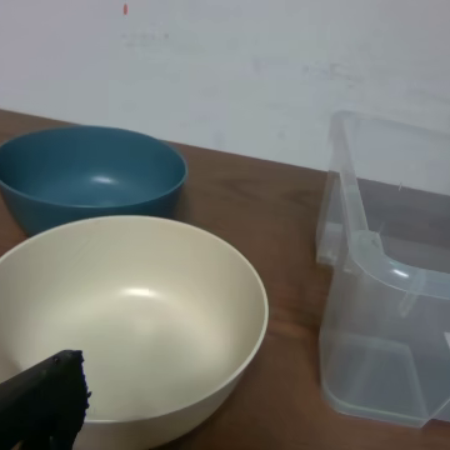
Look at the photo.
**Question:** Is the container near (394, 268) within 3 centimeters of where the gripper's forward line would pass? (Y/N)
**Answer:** N.

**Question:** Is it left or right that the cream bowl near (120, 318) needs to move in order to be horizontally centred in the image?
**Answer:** right

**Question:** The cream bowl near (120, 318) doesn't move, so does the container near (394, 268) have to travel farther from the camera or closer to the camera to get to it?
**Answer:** farther

